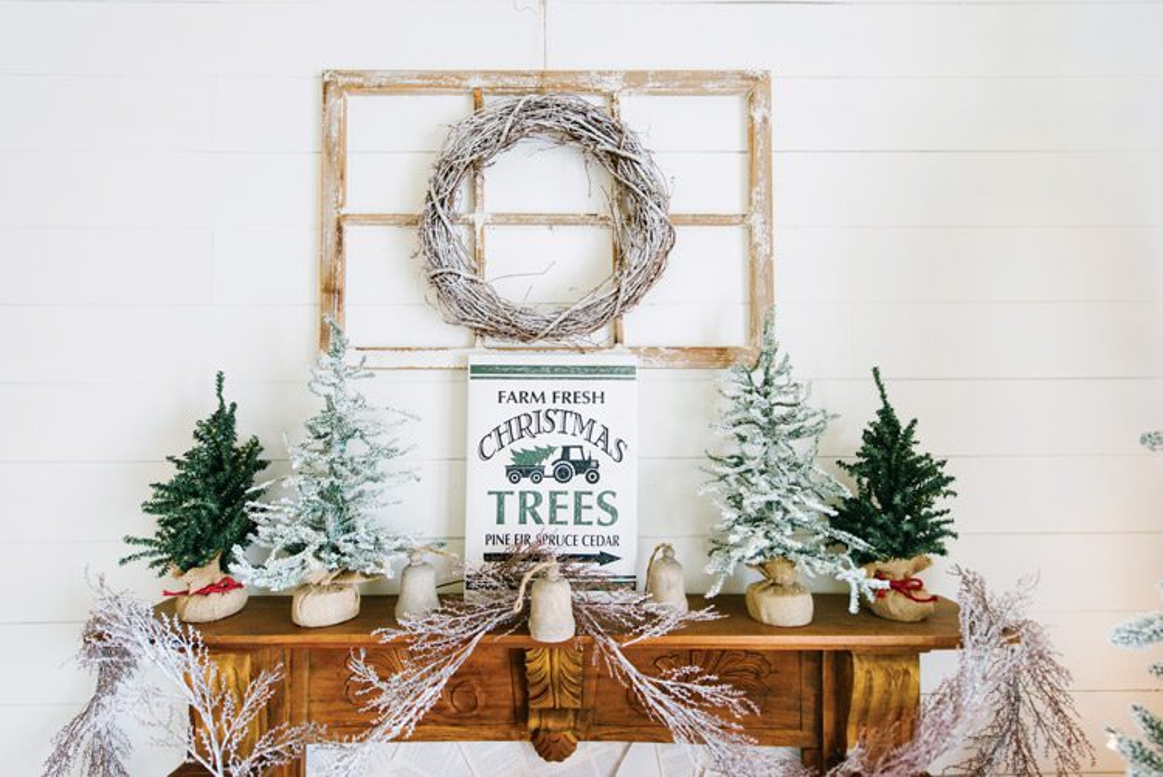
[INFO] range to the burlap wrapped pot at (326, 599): 135 centimetres
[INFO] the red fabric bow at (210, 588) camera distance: 136 centimetres
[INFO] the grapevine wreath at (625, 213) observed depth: 155 centimetres
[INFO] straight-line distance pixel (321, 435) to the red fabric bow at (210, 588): 35 centimetres
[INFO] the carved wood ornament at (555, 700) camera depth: 136 centimetres
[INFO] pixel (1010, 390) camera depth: 157 centimetres
